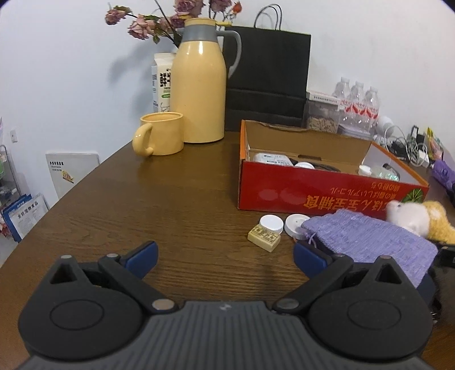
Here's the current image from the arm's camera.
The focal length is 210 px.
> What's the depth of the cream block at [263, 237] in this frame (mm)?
Estimated at 221 mm.
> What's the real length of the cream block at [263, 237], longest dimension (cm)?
Approximately 3.3 cm.
